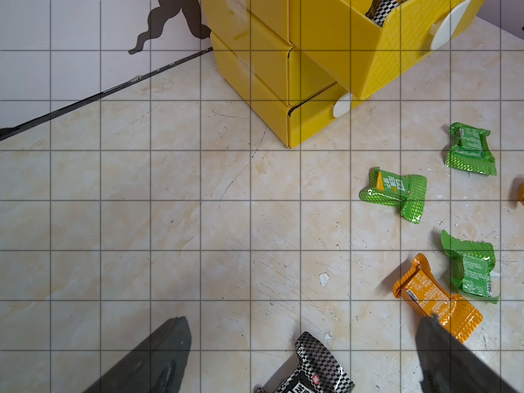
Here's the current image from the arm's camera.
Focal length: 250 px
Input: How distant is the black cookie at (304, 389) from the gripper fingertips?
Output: 6.7 in
